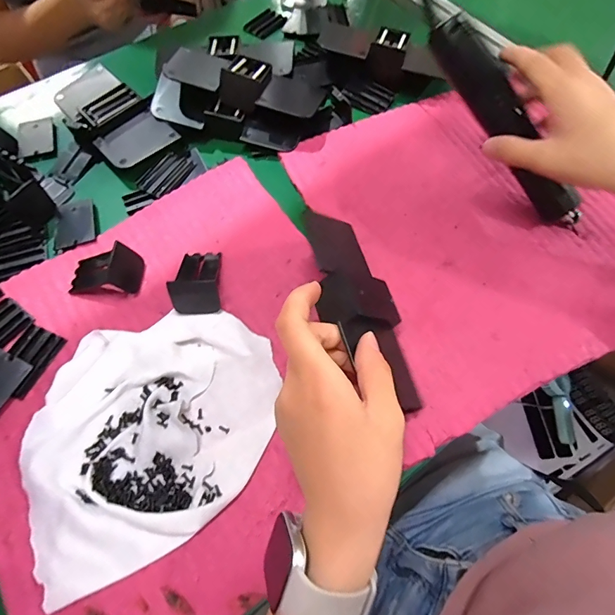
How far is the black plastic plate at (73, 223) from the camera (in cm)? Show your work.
Opposite edges: (73, 201), (73, 248)
True size parallel to the image plane ≈ 4.5 cm
Size in the image = 248 − 201 = 47 px
Focal length ≈ 400 px
Depth = focal length × true size ÷ size in the image = 400 × 4.5 ÷ 47 = 38.3 cm
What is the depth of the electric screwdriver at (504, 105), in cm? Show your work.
Opposite edges: (423, 0), (576, 223)
True size parallel to the image plane ≈ 24.0 cm
Size in the image = √((576 − 423)² + (223 − 0)²) = 270 px
Depth = focal length × true size ÷ size in the image = 400 × 24.0 ÷ 270 = 35.6 cm
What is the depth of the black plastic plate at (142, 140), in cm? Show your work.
Opposite edges: (105, 159), (166, 123)
True size parallel to the image plane ≈ 7.4 cm
Size in the image = √((166 − 105)² + (159 − 123)²) = 71 px
Depth = focal length × true size ÷ size in the image = 400 × 7.4 ÷ 71 = 41.7 cm
